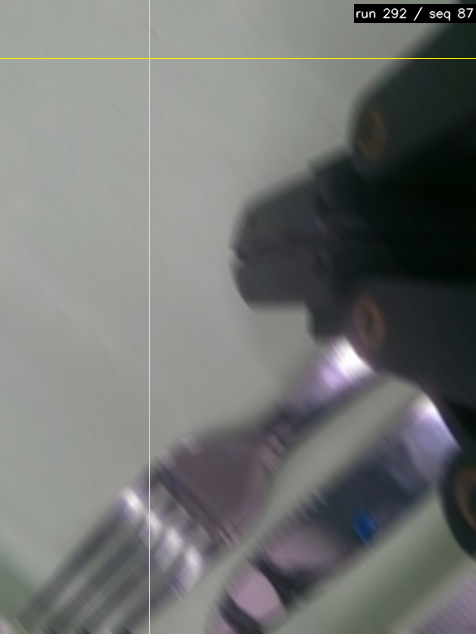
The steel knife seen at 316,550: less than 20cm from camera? Yes.
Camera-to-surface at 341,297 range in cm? About 7.5cm.
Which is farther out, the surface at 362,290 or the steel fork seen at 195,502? The steel fork seen at 195,502.
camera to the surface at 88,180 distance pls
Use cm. About 12.4cm.
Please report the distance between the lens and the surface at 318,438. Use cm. About 11.7cm.
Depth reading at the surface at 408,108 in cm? About 6.2cm.
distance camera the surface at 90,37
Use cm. About 11.9cm.
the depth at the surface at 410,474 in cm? About 11.1cm.
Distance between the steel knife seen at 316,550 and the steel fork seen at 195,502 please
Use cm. About 2.9cm.
